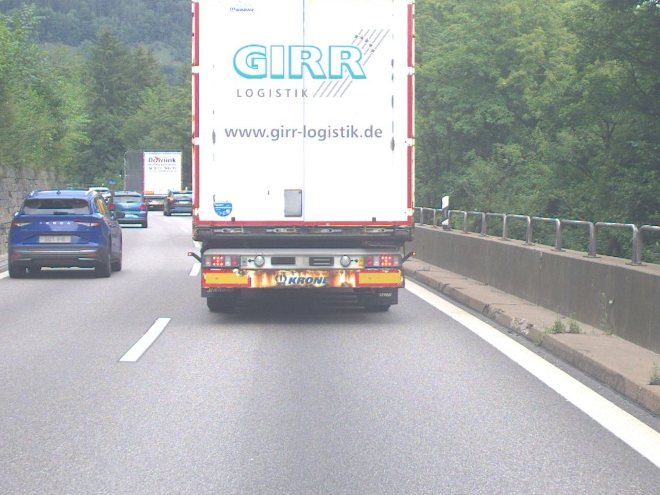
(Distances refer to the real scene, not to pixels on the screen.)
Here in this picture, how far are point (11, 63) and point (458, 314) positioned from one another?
21.6 metres

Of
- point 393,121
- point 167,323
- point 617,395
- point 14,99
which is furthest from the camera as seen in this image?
point 14,99

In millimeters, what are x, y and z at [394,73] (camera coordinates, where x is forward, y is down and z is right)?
(20372, -1918, 709)

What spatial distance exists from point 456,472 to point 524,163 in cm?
5521

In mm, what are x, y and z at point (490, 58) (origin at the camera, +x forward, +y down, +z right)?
(65065, -6661, 5693)

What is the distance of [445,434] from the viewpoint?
472 inches

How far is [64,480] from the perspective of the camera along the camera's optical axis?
9.95 m

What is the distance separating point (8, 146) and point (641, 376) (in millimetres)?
31831

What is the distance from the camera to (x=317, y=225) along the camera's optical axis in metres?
20.5

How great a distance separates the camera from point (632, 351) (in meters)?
16.8

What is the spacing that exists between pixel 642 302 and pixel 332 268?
4299 millimetres

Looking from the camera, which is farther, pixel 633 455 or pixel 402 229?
pixel 402 229

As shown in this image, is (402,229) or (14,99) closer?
(402,229)

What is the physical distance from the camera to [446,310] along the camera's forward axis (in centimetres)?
2462

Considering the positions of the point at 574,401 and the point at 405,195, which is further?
the point at 405,195

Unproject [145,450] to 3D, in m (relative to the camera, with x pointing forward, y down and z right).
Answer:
(11.14, 1.22, -1.11)

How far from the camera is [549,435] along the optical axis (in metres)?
12.0

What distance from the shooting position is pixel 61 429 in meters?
12.1

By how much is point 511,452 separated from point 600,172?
38.4 metres

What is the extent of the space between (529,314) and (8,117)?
2654 cm

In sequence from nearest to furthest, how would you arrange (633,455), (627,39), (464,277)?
(633,455), (464,277), (627,39)

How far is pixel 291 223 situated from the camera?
2043cm

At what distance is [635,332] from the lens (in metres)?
18.0
